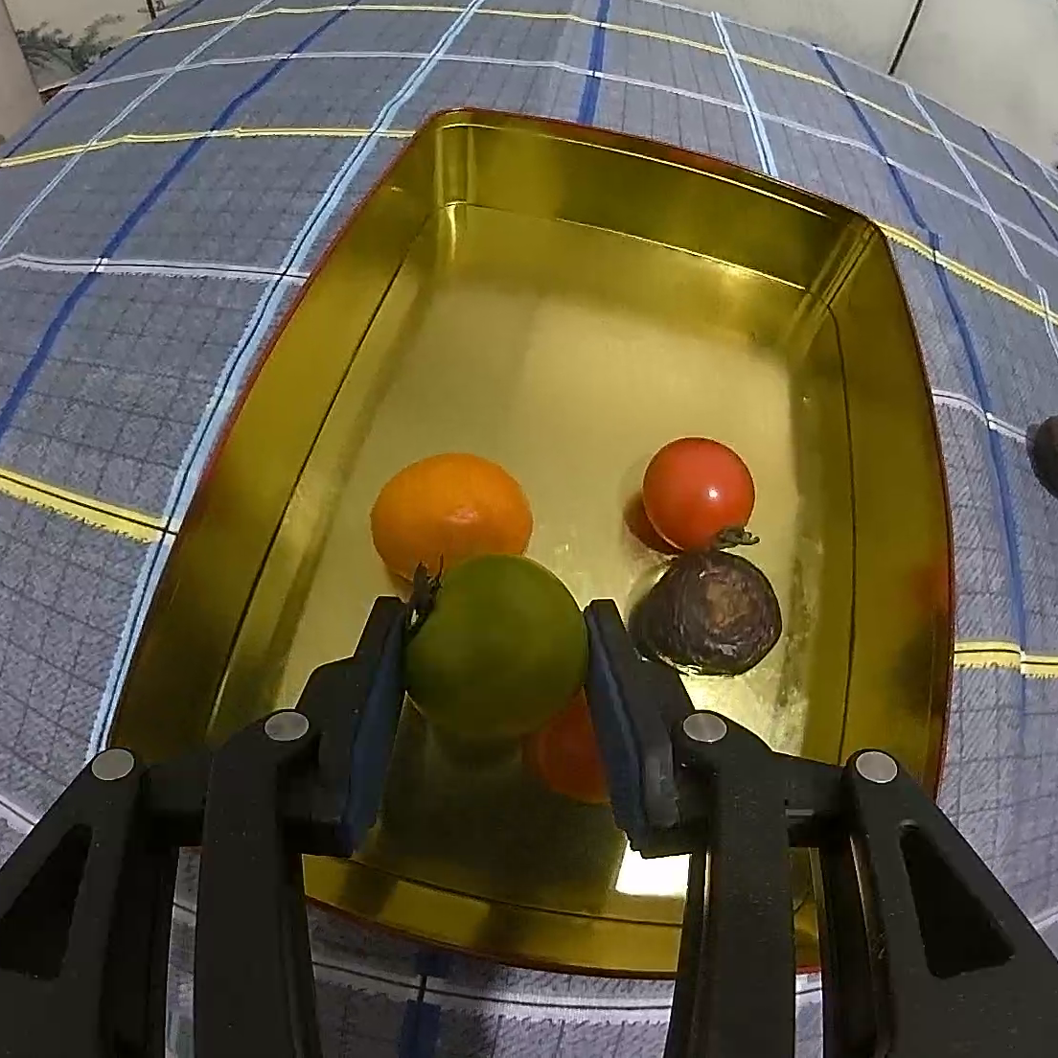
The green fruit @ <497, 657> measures 3.3 cm across.
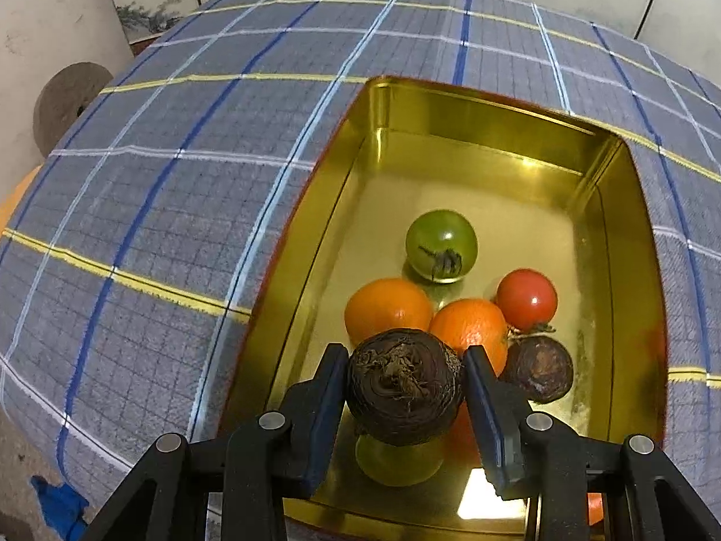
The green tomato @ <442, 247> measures 3.5 cm across.
